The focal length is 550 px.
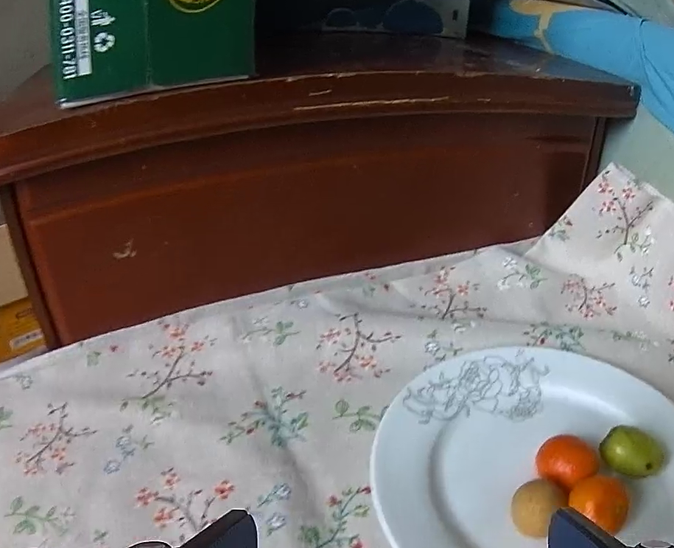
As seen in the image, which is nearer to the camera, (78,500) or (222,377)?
(78,500)

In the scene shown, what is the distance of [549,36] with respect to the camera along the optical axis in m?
0.48

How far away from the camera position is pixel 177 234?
34.7 cm

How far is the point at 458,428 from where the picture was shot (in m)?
0.29

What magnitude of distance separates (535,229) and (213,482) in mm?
334

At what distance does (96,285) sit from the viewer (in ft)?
1.12

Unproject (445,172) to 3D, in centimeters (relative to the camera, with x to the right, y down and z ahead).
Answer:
(7.7, -7.6, 39.4)

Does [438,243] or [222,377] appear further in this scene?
[438,243]

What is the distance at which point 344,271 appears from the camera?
41.2cm

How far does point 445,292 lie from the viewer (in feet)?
1.36

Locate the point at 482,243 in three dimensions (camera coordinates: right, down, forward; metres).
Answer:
(0.119, -0.027, 0.444)

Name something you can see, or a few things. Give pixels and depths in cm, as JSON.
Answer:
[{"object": "white plate", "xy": [462, 510], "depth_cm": 24.7}, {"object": "brown wooden cabinet", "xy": [293, 186], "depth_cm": 35.9}]

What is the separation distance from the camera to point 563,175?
17.02 inches

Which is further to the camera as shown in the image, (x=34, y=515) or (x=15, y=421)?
(x=15, y=421)

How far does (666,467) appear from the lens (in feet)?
0.85

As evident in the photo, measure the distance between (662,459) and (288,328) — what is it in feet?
0.81

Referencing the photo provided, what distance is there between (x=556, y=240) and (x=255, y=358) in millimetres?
274

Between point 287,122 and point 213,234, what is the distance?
0.296 ft
